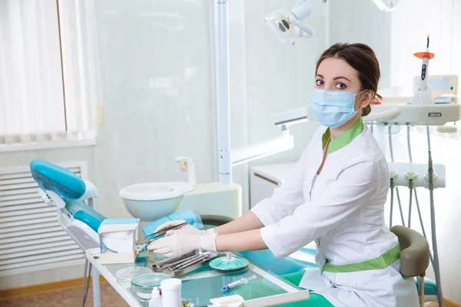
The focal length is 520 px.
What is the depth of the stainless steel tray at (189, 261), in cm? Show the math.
Endpoints: (155, 272), (216, 252)
Physical span ≈ 18.7 cm
Span in pixels = √((216 - 155)² + (272 - 252)²) = 64 px
Distance = focal length · physical span / span in pixels = 520 · 18.7 / 64 = 151.9 cm
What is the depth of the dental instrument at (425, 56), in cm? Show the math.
Endpoints: (427, 34), (427, 104)
Physical span ≈ 29.9 cm
Span in pixels = 104 - 34 = 70 px
Distance = focal length · physical span / span in pixels = 520 · 29.9 / 70 = 222.1 cm
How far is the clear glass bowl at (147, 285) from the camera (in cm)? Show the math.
Endpoints: (133, 277), (170, 277)
Physical span ≈ 9.7 cm
Span in pixels = 170 - 133 = 37 px
Distance = focal length · physical span / span in pixels = 520 · 9.7 / 37 = 136.3 cm
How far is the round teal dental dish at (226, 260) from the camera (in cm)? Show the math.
Endpoints: (208, 262), (249, 262)
Physical span ≈ 11.9 cm
Span in pixels = 249 - 208 = 41 px
Distance = focal length · physical span / span in pixels = 520 · 11.9 / 41 = 150.9 cm
